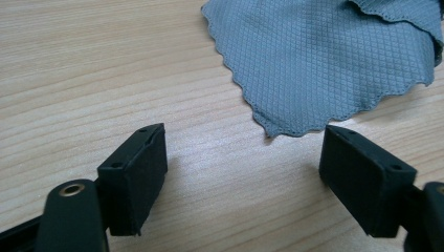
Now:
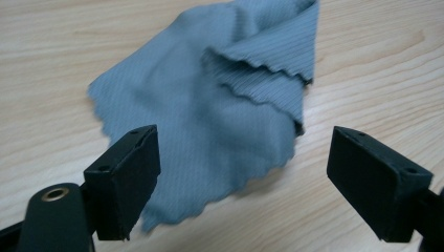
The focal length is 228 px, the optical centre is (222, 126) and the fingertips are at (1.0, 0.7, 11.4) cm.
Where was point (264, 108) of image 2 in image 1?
[398, 28]
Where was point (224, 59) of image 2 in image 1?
out of view
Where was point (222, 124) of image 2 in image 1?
[344, 46]
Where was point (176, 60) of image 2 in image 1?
out of view
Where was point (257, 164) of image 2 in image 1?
[392, 83]
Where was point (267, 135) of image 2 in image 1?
[404, 54]
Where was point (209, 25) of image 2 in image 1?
out of view
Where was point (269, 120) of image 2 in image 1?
[406, 39]
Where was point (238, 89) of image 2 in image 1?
[366, 8]
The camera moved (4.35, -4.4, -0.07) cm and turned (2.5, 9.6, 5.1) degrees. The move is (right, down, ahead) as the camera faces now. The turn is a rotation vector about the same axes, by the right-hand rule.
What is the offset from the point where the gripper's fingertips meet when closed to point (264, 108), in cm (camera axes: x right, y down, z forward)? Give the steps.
In image 1: (398, 28)
Lens distortion: small
Without the rotation = (398, 28) rotated by (-2.5, -9.6, -5.1) degrees = (334, 37)
Parallax in y = 37 − 108 = -71 px
Pixels from centre = 37 − 126 = -89 px
Depth = (focal length × move down − pixels from centre × move ahead) / parallax = (228 × (-4.4) − (-89) × (-0.07)) / (-71) = (-1003.2 − 6.23) / (-71) = -1009.43 / (-71) = 14.2 cm
Right of the camera = (x − centre x) × depth / focal length = (264 − 222) × 14.2 / 228 = 2.6 cm
Down from the camera = (y − centre y) × depth / focal length = (108 − 126) × 14.2 / 228 = -1.1 cm
Offset = (right, down, depth) − fingertips = (2.6, -1.1, 14.2) − (1.0, 0.7, 11.4) = (1.6, -1.8, 2.8) cm
Between the fingers? no
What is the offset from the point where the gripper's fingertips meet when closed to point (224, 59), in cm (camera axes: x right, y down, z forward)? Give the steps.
In image 1: out of view, so can't triangulate
Estimated depth ≈ 15.4 cm
Right of the camera = (x − centre x) × depth / focal length = (224 − 222) × 15.4 / 228 = 0.1 cm
Down from the camera = (y − centre y) × depth / focal length = (59 − 126) × 15.4 / 228 = -4.5 cm
Offset = (right, down, depth) − fingertips = (0.1, -4.5, 15.4) − (1.0, 0.7, 11.4) = (-0.9, -5.2, 4.0) cm
Between the fingers? no
